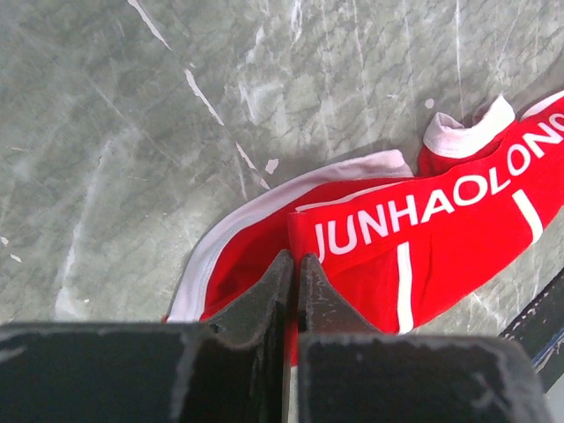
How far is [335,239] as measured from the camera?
0.185 m

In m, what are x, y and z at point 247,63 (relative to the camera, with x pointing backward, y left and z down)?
(-0.192, 0.017, -0.074)

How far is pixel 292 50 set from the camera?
0.198 m

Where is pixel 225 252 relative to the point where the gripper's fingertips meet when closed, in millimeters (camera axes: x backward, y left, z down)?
(-58, 37, 4)

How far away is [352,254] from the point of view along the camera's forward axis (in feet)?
0.621

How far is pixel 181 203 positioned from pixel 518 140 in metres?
0.216

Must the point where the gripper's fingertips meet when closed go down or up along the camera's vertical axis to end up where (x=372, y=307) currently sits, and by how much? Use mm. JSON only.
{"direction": "down", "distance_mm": 34}

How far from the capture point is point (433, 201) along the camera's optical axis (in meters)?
0.215

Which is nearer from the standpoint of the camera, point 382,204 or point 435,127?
point 382,204

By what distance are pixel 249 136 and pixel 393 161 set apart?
3.62 inches

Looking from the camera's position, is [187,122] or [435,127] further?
[435,127]

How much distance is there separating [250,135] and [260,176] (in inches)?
0.90

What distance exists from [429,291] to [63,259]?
19.6cm

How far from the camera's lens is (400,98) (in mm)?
229

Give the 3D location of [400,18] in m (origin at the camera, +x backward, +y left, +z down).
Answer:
(-0.215, -0.069, -0.113)

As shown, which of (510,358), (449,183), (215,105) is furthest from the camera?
(449,183)

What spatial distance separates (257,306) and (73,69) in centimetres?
14.1

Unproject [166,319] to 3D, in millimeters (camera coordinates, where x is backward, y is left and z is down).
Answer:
(-210, 62, 58)

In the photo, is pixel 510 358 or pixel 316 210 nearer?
pixel 510 358

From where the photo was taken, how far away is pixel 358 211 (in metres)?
0.194

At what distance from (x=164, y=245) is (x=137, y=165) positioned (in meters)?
0.043

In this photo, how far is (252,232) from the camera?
0.209 meters

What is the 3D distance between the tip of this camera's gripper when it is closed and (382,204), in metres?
0.074

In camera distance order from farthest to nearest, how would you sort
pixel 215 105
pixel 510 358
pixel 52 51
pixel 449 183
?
pixel 449 183 → pixel 215 105 → pixel 52 51 → pixel 510 358

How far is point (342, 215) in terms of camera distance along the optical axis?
189 millimetres

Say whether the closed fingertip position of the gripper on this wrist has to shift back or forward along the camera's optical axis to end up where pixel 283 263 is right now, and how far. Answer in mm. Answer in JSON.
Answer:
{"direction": "back", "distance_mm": 24}

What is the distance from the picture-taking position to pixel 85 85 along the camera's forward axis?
0.172 metres
